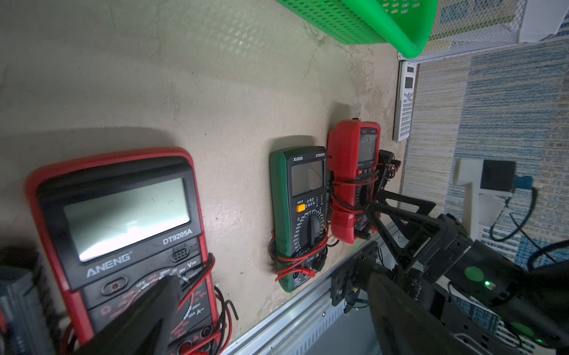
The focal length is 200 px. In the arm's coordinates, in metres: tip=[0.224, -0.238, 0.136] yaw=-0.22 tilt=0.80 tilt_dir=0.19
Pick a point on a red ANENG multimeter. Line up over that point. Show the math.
Red ANENG multimeter: at (123, 215)
Where the gripper would land: (201, 226)
Offset right in the image ≈ -0.047 m
Offset up in the image ≈ 0.020 m
Image right, in the arm's axes = (cos(yaw), sin(yaw)) = (cos(-0.22), sin(-0.22)) = (0.976, -0.218)
Image up, in the arm's axes = (-sin(yaw), cos(yaw)) = (0.218, 0.976)
Move = offset right · image right + offset up · image up = -0.047 · (0.976, -0.218) + 0.020 · (0.218, 0.976) = (-0.042, 0.030) m
Goal = tip + move = (0.224, -0.238) + (-0.042, 0.030) = (0.182, -0.208) m
Distance to move = √((-0.042)² + 0.030²) = 0.052 m
Already lined up (within 0.02 m)? 0.052 ≥ 0.02, so no
